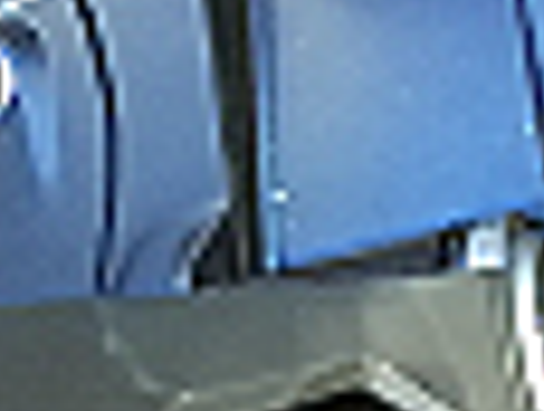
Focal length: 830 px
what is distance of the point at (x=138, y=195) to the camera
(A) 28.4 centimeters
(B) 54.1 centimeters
B
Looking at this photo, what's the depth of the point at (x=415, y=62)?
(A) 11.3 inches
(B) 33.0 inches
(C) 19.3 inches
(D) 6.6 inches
C
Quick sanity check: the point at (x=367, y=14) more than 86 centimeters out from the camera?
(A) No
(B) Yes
A
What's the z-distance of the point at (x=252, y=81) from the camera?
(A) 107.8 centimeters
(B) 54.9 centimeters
B
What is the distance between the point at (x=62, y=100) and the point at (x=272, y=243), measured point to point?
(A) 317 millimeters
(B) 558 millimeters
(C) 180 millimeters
C
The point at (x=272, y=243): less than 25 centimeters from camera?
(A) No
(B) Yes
A
